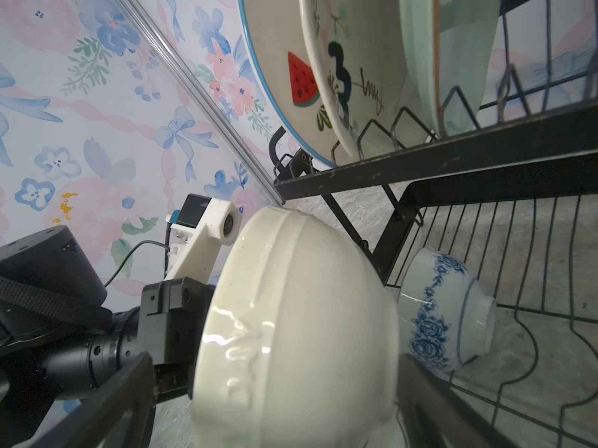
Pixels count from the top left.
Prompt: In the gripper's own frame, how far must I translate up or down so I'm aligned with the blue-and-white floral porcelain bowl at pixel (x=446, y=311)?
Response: It's 65 millimeters down.

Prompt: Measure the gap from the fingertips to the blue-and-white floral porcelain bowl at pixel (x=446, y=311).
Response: I estimate 182 millimeters.

